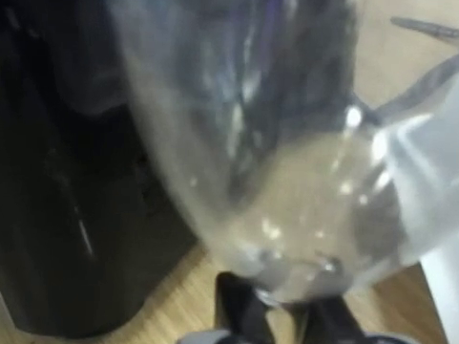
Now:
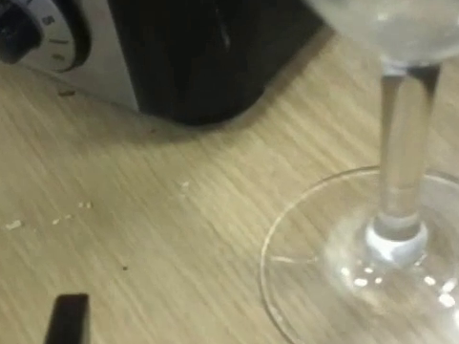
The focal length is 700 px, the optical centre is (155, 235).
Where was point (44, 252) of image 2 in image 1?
out of view
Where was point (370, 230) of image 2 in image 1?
out of view
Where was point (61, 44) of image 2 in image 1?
out of view
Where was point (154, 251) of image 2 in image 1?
out of view
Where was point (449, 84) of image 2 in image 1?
hidden
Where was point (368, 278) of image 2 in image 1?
out of view
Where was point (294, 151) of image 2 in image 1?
out of view
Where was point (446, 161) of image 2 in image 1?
out of view
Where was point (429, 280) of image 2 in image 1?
out of view
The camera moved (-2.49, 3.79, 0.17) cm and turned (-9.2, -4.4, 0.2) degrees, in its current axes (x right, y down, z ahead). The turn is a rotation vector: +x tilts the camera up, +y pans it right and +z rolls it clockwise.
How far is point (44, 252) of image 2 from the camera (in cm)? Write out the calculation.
Match in image 1: out of view, so can't triangulate
Depth ≈ 24.5 cm
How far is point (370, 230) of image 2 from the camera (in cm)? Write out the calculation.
Match in image 1: out of view, so can't triangulate
Depth ≈ 20.4 cm
